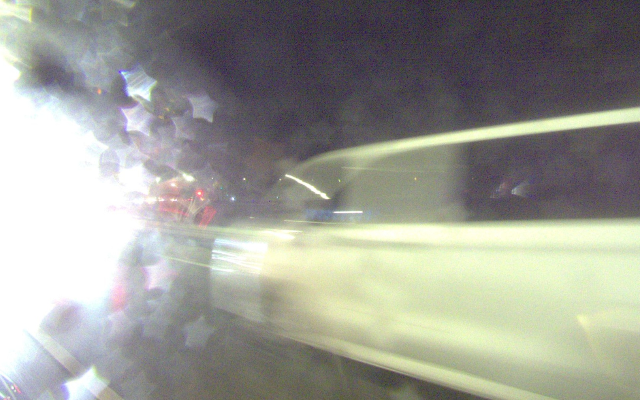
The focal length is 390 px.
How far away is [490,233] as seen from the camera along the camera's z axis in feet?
7.91

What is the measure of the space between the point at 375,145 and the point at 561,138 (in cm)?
112

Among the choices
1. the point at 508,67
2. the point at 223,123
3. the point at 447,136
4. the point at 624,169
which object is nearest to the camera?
the point at 624,169

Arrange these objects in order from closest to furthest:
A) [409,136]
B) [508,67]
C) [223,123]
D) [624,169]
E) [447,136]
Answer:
[624,169]
[508,67]
[223,123]
[447,136]
[409,136]

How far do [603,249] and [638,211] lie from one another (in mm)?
234

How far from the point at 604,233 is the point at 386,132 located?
146 centimetres

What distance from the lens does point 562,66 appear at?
7.21 ft

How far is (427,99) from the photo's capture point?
8.45 feet

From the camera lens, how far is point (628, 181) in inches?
79.3

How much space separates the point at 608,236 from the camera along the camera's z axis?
79.0 inches

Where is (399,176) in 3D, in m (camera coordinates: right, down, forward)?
(0.59, -0.17, 2.92)

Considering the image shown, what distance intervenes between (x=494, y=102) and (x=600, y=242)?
98 cm

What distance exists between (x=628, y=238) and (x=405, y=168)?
1.35 meters

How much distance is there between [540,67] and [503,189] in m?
0.70

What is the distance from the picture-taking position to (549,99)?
233cm

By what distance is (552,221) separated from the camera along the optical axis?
2.19m

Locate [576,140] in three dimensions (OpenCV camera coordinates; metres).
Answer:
(1.39, -0.31, 2.13)

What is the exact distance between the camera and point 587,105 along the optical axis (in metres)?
2.22

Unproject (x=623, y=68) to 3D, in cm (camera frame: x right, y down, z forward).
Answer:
(149, -63, 192)

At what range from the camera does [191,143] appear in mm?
2718

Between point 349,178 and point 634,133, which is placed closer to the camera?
point 634,133

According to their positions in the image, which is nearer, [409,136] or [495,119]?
[495,119]

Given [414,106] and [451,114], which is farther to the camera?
[414,106]
